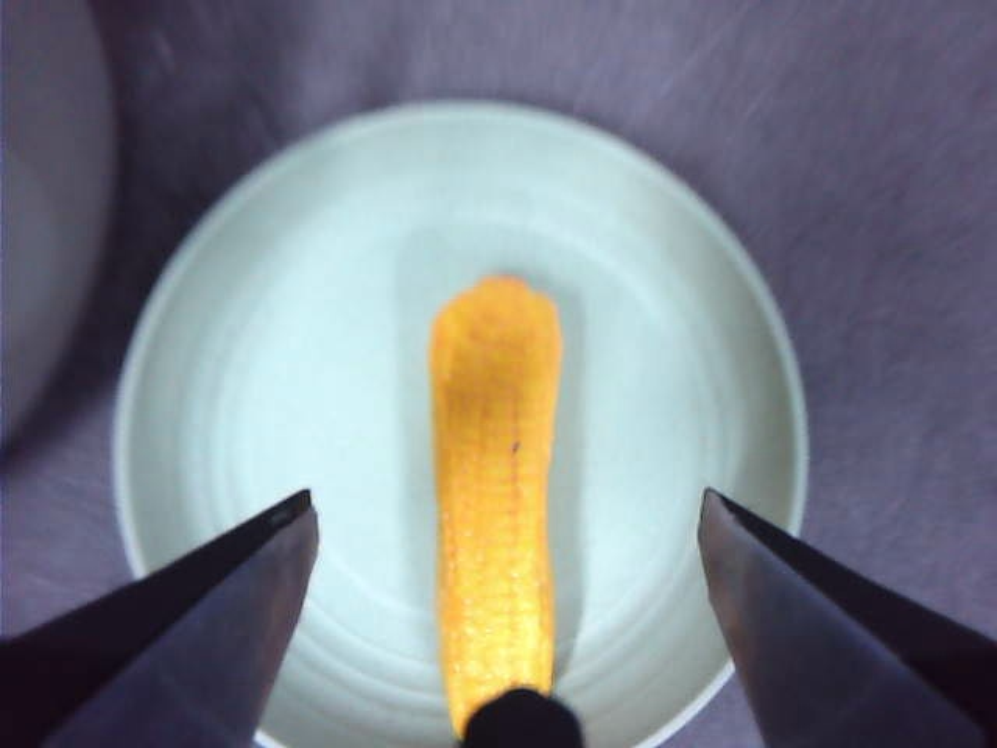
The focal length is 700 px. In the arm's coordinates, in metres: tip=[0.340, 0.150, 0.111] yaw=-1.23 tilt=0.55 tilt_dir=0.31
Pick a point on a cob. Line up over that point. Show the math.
Cob: at (496, 491)
Spot straight below the gripper: (503, 504)
Error right in the image ≈ -0.003 m
Error up in the image ≈ 0.004 m
Image right, in the arm's axes = (cos(yaw), sin(yaw)) = (cos(-1.23), sin(-1.23)) = (0.334, -0.942)
Image up, in the arm's axes = (-sin(yaw), cos(yaw)) = (0.942, 0.334)
Move = error right × image right + error up × image up = -0.003 × (0.334, -0.942) + 0.004 × (0.942, 0.334) = (0.003, 0.004) m
New position = tip + move = (0.340, 0.150) + (0.003, 0.004) = (0.343, 0.154) m
Distance to move = √(0.003² + 0.004²) = 0.005 m
Lined up already (within 0.02 m)? 0.005 < 0.02, so yes
